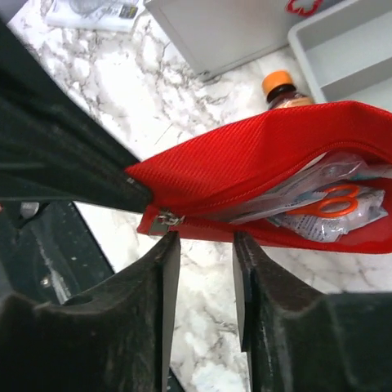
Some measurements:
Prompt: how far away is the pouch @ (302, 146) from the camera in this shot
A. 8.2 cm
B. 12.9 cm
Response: B

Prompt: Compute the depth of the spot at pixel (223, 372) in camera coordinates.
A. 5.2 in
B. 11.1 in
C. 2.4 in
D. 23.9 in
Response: B

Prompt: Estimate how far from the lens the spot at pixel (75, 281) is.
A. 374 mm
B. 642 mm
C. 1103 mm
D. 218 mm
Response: A

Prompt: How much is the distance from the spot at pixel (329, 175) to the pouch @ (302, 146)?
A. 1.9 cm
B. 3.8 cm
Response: B

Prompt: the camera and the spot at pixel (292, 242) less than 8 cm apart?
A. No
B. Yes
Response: A

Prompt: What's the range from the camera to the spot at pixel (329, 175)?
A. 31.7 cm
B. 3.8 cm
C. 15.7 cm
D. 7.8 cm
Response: C

